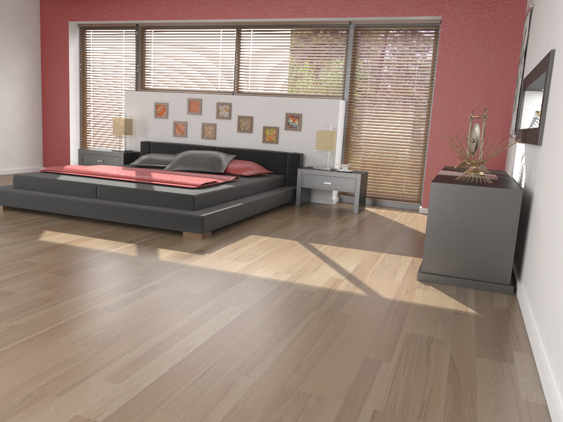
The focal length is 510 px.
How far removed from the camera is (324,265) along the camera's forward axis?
3363 millimetres

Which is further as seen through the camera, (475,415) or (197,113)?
(197,113)

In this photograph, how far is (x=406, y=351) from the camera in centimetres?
212

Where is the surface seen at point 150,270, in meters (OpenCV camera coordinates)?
(-0.77, 0.35, 3.01)

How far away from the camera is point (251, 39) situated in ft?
20.8

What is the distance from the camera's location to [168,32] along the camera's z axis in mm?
6776

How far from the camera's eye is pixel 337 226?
4666 millimetres

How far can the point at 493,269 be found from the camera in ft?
9.84

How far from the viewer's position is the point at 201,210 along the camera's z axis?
402 cm

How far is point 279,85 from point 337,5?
1129mm

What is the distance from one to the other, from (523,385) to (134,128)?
5898mm

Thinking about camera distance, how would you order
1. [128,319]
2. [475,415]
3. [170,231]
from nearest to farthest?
1. [475,415]
2. [128,319]
3. [170,231]

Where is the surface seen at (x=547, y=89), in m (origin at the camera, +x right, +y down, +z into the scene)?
(1.43, -0.66, 2.78)

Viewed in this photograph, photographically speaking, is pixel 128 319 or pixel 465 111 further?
pixel 465 111

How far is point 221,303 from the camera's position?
2.55m

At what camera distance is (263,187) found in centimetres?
530

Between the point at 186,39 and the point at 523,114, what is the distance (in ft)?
14.1

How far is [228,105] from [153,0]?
173 centimetres

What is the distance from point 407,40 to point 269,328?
443 cm

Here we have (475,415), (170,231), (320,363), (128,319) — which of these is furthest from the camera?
(170,231)

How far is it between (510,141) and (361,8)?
7.02 feet

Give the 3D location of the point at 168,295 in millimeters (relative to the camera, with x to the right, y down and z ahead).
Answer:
(-577, 430, 2620)

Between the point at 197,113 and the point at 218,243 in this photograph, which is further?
the point at 197,113
